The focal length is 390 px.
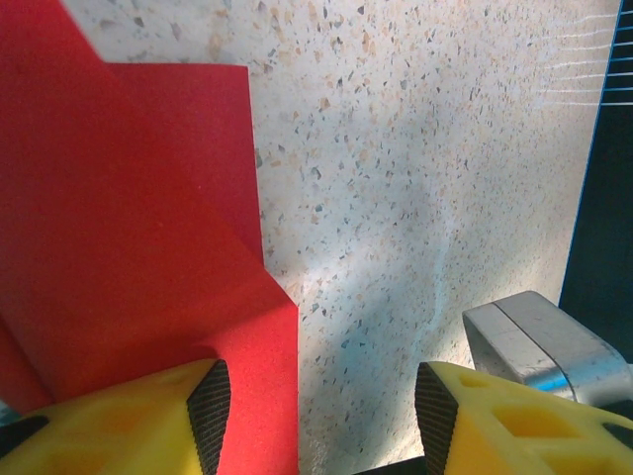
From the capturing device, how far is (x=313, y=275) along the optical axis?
11.9 centimetres

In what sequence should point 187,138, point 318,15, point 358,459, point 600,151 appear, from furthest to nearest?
point 600,151, point 358,459, point 318,15, point 187,138

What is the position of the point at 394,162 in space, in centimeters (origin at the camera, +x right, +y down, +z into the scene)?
(2.8, -2.7, 14.1)

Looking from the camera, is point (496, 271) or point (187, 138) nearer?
point (187, 138)

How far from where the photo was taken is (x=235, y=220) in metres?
0.092

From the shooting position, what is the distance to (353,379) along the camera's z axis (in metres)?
0.150

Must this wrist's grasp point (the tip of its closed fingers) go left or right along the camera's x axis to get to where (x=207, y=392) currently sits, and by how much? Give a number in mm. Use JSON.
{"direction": "left", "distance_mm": 23}

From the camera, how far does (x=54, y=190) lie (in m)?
0.062

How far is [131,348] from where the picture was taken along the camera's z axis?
76mm

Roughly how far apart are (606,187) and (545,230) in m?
0.236

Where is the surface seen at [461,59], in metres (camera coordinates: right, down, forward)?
(0.063, -0.077, 0.165)

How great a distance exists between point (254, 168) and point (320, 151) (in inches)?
0.98

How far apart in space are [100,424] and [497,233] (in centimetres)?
24.9

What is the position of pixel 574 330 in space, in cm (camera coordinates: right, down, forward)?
(7.0, 2.5, 10.4)

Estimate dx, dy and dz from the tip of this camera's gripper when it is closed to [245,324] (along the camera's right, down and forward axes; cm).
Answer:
(-1.9, -1.2, 0.4)

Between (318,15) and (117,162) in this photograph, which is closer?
(117,162)

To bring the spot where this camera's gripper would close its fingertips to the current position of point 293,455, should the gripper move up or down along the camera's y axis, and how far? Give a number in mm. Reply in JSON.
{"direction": "down", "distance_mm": 38}

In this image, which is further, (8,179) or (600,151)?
(600,151)

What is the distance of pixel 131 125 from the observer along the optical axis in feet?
0.230

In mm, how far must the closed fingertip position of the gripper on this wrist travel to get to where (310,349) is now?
33

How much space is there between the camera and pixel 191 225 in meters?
0.081

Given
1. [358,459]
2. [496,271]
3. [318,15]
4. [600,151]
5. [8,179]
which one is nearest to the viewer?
[8,179]

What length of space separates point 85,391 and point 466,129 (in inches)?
7.07

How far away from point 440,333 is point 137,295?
0.177m

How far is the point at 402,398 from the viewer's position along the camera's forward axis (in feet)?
0.622

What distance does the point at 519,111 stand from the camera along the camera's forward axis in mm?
239

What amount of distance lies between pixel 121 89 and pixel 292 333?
0.249ft
